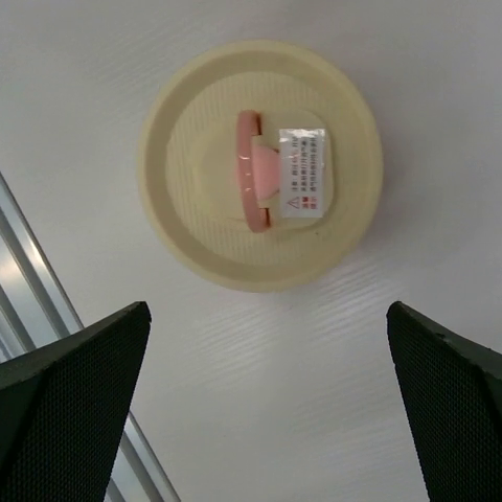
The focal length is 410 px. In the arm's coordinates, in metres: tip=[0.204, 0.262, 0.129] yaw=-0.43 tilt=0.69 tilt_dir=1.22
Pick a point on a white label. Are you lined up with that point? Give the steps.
White label: pixel (302, 145)
Where the gripper would land if it went straight down: (275, 275)
Error right in the picture ≈ 0.013 m
Error up in the picture ≈ 0.061 m
Picture right, in the arm's axes = (cos(yaw), sin(yaw)) = (cos(-0.43), sin(-0.43)) = (0.909, -0.417)
Picture up, in the arm's axes = (-sin(yaw), cos(yaw)) = (0.417, 0.909)
Move = error right × picture right + error up × picture up = 0.013 × (0.909, -0.417) + 0.061 × (0.417, 0.909) = (0.037, 0.050) m
Target = tip + move = (0.204, 0.262) + (0.037, 0.050) = (0.241, 0.312) m
Length of the move = √(0.037² + 0.050²) = 0.062 m
Lined up (within 0.02 m)? 0.062 ≥ 0.02, so no
